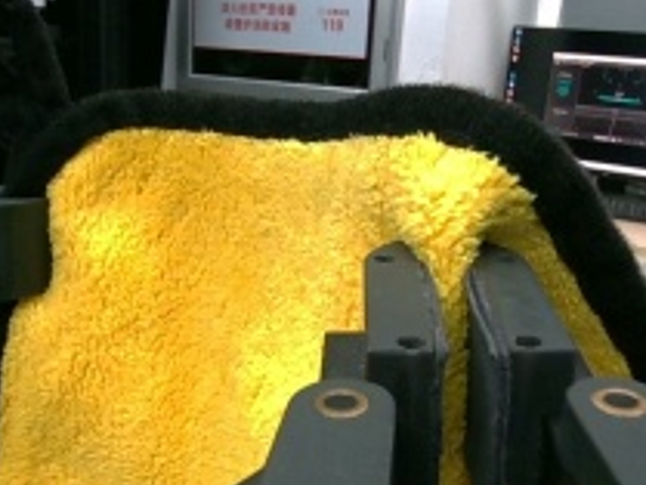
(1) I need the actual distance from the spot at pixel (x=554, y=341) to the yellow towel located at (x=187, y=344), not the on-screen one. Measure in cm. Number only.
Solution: 10.1
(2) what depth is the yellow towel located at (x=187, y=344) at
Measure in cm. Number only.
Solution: 15.7
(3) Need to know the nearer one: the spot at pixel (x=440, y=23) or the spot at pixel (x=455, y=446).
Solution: spot at pixel (x=455, y=446)
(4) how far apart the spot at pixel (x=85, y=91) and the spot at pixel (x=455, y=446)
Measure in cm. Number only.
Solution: 162.6
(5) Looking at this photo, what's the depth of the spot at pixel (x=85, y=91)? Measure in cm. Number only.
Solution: 157.3
